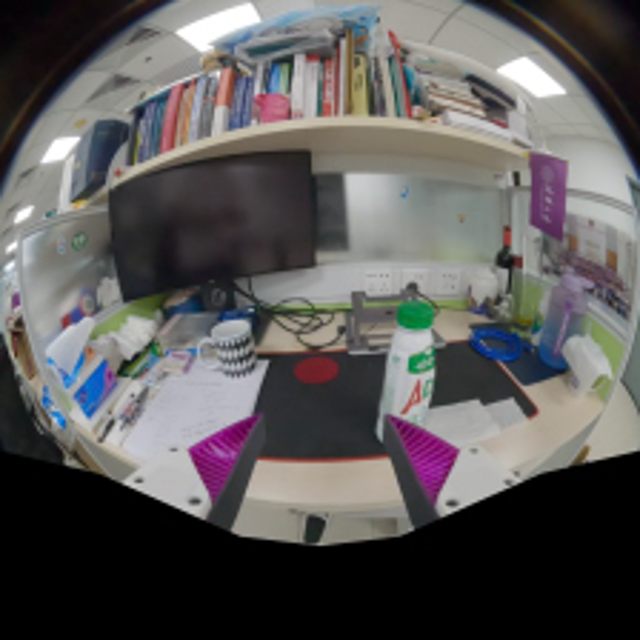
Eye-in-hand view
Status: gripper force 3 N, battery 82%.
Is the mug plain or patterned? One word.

Patterned

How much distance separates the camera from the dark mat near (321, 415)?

about 384 millimeters

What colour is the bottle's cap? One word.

Green

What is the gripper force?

The gripper force is 3 N.

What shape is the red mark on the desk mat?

Round, like a circle

